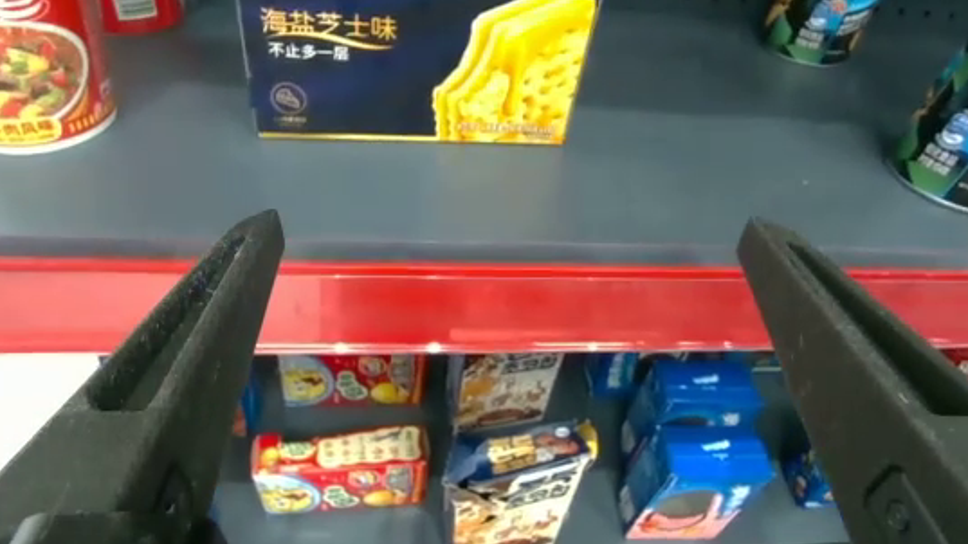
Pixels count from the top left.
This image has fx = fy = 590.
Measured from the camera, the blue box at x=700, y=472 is 49.1 cm away.
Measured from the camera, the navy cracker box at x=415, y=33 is 26.0 cm away.
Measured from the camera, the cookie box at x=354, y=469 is 51.2 cm away.
